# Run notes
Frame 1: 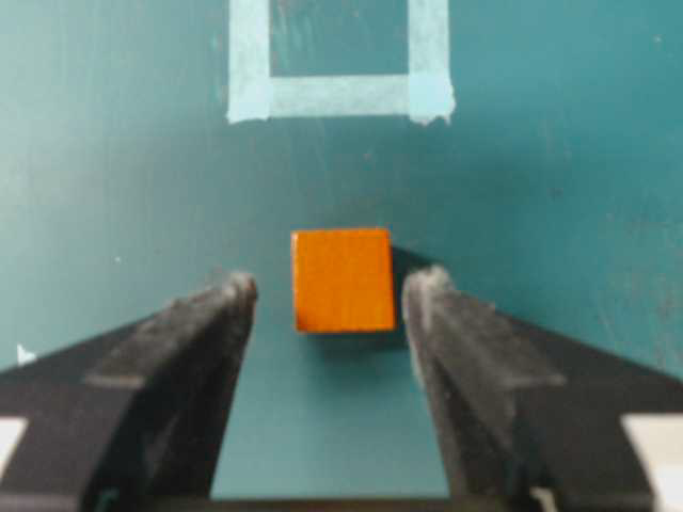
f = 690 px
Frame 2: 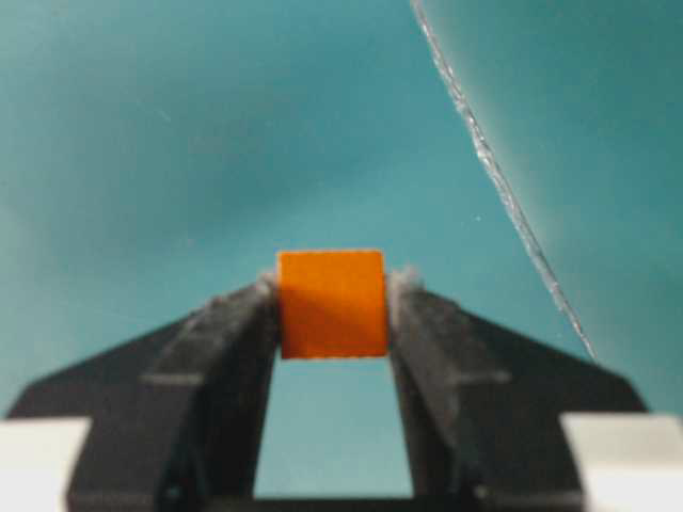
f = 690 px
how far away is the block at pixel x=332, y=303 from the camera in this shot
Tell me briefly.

I'd estimate 6.0 in.

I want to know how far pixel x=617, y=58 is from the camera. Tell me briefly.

12.5 in or so.

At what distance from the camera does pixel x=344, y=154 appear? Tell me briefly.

Estimated at 11.7 in.

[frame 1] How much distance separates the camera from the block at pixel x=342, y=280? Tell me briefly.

I'd say 6.7 in.

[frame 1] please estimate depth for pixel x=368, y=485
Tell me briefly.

Estimated at 7.4 in.

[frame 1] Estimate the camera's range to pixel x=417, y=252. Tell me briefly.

7.7 in, roughly.

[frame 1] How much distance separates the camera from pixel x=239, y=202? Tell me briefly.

Roughly 7.7 in from the viewpoint.

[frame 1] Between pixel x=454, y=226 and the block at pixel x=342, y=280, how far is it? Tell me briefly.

roughly 1.7 in

